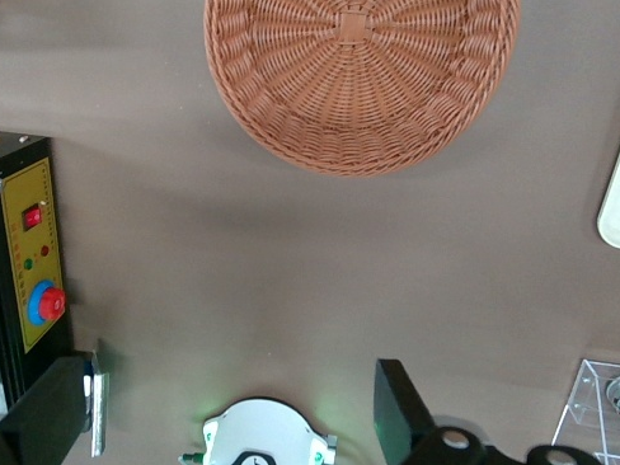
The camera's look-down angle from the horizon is 64 degrees.
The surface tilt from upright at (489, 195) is 90 degrees.
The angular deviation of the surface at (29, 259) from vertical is 1 degree.
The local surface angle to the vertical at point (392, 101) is 90 degrees.
